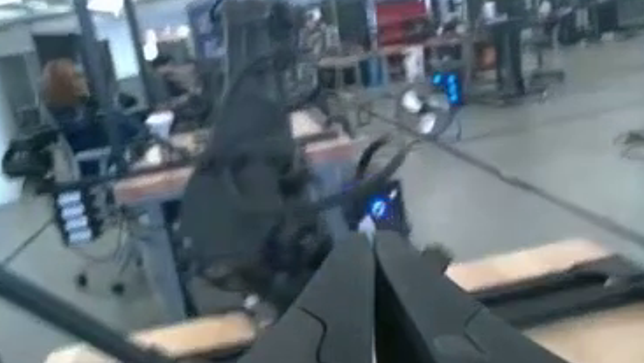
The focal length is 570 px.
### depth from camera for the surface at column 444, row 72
5.03 metres.

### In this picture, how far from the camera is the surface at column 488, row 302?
0.72 metres.

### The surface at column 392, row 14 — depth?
4.87 metres.

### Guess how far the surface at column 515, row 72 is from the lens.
5.13 metres.

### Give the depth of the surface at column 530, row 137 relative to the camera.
4.55 metres.

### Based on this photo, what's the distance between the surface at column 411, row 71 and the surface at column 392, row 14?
0.51 metres.

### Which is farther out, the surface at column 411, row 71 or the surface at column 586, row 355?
The surface at column 411, row 71.

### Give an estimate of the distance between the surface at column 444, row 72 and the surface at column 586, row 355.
4.65 metres.

